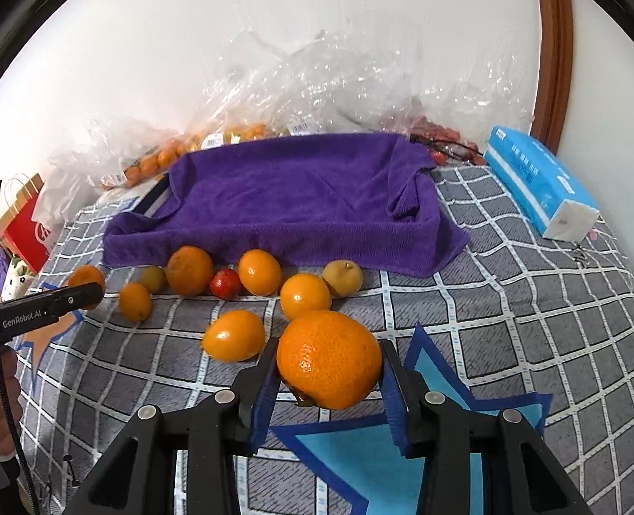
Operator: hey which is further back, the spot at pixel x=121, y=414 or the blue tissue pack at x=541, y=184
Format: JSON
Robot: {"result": "blue tissue pack at x=541, y=184"}
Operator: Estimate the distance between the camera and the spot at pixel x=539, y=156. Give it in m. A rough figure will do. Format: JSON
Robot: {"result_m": 0.21}
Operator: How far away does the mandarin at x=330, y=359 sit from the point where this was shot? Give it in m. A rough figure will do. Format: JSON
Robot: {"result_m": 0.09}
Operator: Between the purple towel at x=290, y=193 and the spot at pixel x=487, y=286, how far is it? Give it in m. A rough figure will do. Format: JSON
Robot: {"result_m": 0.22}
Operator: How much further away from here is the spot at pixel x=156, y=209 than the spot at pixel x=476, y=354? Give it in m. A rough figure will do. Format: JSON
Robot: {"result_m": 0.17}
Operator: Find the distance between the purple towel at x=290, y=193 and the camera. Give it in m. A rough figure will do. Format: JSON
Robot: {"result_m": 0.29}
